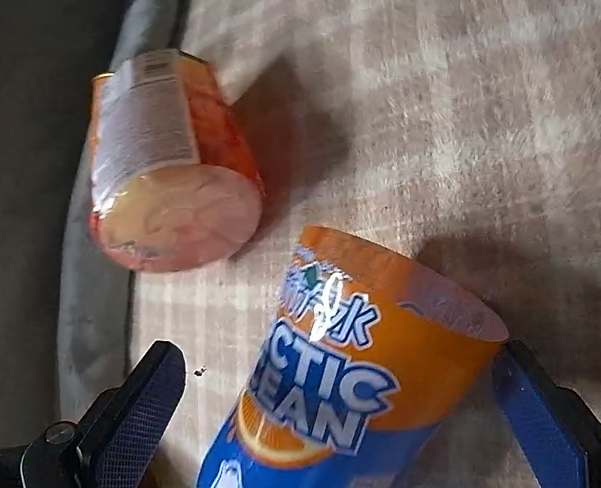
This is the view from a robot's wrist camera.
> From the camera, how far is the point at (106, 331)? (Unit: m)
That's 0.309 m.
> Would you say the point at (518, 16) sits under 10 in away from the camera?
yes
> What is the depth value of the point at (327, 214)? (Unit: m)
I'd say 0.186 m.
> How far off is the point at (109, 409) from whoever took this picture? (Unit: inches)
About 3.3 in.
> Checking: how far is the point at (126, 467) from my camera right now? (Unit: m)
I'd say 0.079 m.
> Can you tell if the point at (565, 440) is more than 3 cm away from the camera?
yes
